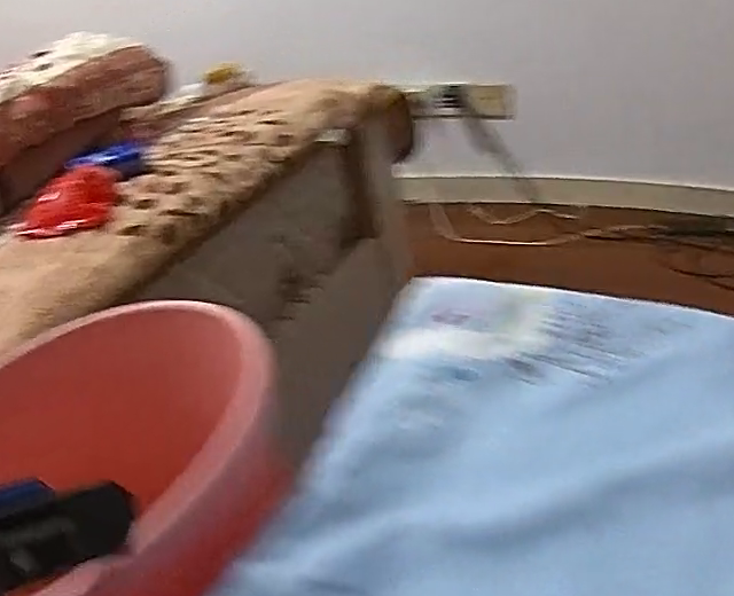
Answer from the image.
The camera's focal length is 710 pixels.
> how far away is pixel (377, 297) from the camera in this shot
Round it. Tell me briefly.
I'd say 1.04 m.
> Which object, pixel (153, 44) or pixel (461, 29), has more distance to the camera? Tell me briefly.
Pixel (153, 44) is the farther one.
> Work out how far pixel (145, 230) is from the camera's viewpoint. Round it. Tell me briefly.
Close to 0.61 m.
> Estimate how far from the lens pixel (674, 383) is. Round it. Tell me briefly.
0.28 m from the camera.
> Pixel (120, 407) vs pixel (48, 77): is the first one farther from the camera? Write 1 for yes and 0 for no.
0
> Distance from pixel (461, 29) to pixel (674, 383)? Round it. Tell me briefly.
It's about 1.54 m.
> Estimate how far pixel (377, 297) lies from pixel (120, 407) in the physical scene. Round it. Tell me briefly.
Close to 0.68 m.
